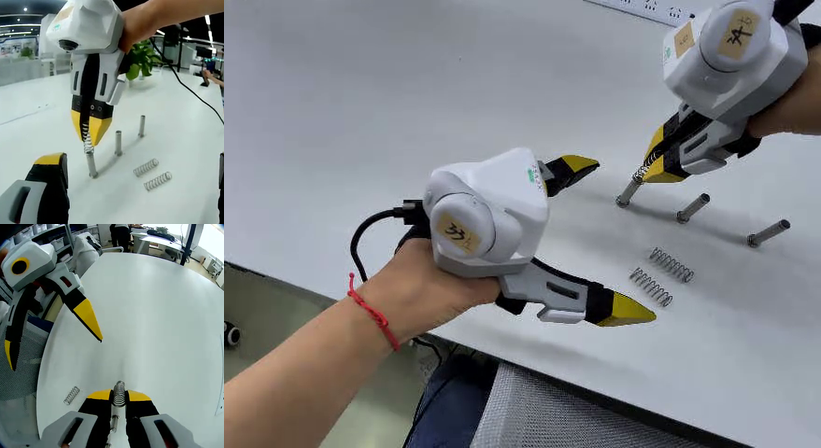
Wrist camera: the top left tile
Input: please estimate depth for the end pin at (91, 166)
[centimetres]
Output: About 21.6 centimetres
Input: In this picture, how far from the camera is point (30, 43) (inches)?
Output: About 184.3 inches
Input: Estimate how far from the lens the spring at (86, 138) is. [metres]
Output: About 0.194 metres
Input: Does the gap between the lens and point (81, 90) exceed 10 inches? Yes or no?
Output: No
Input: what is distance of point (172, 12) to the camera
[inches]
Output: About 5.5 inches
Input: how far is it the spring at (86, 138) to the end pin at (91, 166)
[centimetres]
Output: About 5.8 centimetres
